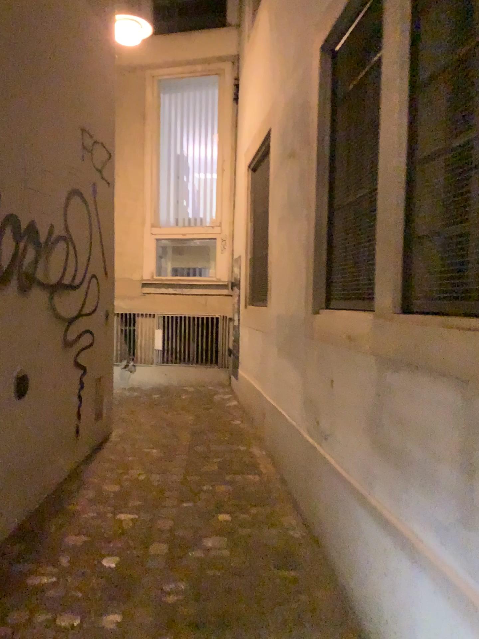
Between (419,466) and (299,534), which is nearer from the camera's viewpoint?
(419,466)

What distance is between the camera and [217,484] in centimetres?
306

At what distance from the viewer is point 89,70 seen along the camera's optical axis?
11.0ft

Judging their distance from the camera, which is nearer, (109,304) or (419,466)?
(419,466)

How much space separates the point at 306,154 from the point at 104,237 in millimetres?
1582

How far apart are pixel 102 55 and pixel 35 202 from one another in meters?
1.68

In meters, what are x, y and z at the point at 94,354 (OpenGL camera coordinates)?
(-0.97, -0.28, -3.56)

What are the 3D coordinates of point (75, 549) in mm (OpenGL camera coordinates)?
(-718, -1038, -2318)

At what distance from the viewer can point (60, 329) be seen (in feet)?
9.66

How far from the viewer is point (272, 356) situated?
3.59m

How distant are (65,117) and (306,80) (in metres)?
1.34

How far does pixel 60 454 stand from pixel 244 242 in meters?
2.67

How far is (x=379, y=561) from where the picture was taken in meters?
1.69

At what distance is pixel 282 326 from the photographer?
3301mm

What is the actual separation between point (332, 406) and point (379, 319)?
0.62m

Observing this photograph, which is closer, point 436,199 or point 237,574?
point 436,199

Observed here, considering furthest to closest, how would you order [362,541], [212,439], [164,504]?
1. [212,439]
2. [164,504]
3. [362,541]

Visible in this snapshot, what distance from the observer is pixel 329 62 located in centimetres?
252

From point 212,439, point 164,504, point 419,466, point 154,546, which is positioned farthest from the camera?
point 212,439

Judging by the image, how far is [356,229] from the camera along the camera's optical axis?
2213 mm

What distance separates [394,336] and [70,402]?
2106 mm

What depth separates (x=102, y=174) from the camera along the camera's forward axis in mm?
3598

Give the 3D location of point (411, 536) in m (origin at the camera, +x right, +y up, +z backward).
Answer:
(0.49, -0.63, -1.50)
